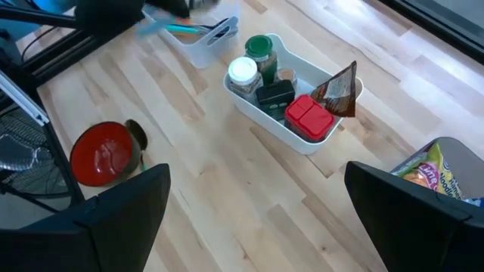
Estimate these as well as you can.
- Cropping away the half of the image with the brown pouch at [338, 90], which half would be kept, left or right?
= left
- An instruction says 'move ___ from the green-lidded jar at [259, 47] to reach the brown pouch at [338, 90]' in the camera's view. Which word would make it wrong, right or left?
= left
